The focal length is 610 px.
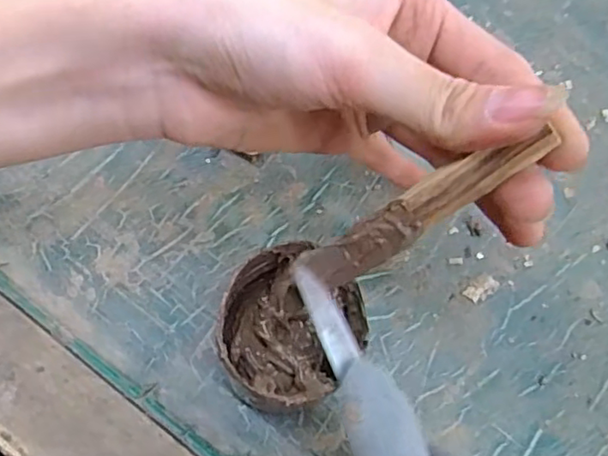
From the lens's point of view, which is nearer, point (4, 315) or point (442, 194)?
point (442, 194)

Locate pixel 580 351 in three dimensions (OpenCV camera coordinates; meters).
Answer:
(0.116, 0.052, 0.257)

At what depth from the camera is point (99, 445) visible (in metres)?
0.249

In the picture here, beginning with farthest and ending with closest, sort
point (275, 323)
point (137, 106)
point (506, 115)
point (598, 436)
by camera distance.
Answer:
point (598, 436) > point (275, 323) > point (137, 106) > point (506, 115)

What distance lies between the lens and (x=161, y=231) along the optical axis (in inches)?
10.34

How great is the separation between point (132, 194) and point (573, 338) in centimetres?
19.9

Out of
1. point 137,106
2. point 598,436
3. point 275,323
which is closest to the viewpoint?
point 137,106

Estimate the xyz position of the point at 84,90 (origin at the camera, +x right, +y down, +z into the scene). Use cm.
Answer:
(-6.3, -3.9, 17.4)

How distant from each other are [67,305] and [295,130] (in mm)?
122

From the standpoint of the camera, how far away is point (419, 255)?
266 mm

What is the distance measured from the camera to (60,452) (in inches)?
9.78

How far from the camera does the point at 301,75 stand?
0.149 m

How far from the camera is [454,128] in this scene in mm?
150

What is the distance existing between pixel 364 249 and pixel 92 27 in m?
0.095

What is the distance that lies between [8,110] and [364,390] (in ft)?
0.434

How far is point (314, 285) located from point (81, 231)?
0.125 m

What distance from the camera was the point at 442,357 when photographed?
0.834 feet

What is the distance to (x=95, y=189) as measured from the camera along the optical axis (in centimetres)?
26.6

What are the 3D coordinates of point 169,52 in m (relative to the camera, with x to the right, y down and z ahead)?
(-0.035, -0.046, 0.159)

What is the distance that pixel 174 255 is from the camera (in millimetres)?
259

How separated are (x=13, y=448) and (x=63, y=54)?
0.553ft

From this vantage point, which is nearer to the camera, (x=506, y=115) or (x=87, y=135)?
(x=506, y=115)
